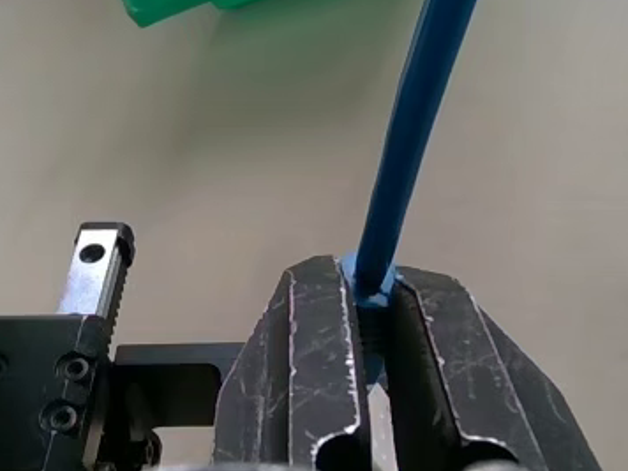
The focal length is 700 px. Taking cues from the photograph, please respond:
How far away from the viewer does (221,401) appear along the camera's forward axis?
2.69 inches

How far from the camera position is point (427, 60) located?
0.076 meters

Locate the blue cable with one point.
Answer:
[436,74]

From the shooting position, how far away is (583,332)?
138 mm

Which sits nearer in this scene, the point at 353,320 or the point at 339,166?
the point at 353,320

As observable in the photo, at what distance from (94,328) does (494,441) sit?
90mm

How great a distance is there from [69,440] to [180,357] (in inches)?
1.20

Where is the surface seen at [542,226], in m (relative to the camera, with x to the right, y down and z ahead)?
(0.051, -0.002, 0.155)

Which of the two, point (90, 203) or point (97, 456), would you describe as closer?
point (97, 456)

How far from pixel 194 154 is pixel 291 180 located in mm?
48

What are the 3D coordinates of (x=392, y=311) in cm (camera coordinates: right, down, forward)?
(1.0, 1.0, 8.9)

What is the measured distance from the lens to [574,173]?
6.19 inches

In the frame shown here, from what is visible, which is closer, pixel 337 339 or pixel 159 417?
pixel 337 339

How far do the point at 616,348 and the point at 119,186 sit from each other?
0.590ft

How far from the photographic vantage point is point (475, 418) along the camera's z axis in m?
0.065

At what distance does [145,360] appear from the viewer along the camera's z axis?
13.9cm

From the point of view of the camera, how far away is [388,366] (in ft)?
0.301

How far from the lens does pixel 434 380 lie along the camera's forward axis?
0.070 metres
